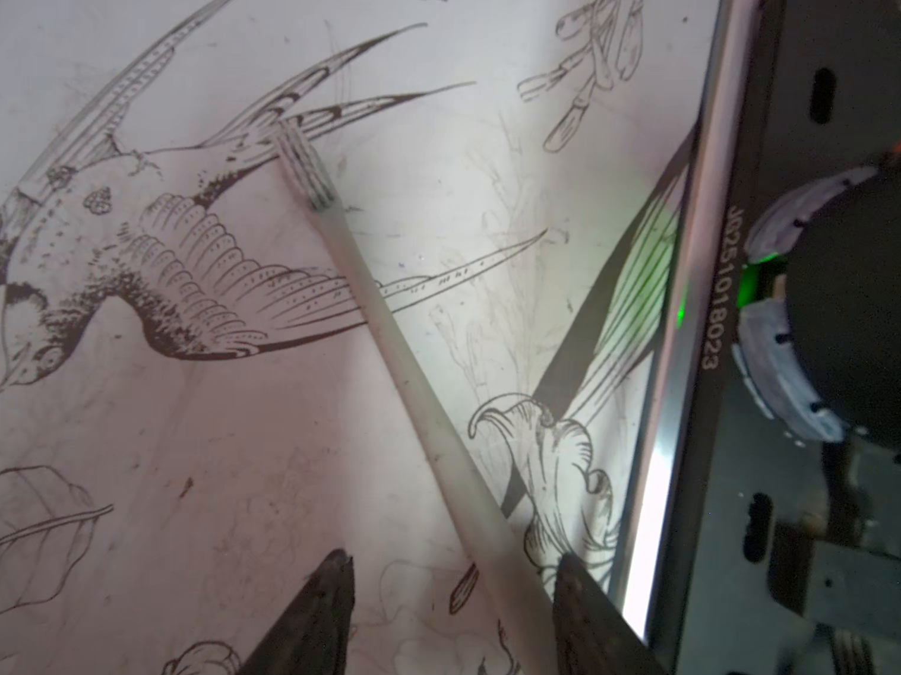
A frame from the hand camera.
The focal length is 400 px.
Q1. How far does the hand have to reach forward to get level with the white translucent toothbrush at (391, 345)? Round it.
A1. About 4 cm, forward only.

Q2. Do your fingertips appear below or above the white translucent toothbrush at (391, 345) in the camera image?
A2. The fingertips appear below the white translucent toothbrush at (391, 345) in the camera image.

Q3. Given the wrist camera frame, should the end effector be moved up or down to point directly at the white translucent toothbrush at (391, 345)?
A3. In the picture, up.

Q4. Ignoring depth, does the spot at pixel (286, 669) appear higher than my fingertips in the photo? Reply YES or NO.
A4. NO.

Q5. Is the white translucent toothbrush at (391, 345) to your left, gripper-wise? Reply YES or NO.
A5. YES

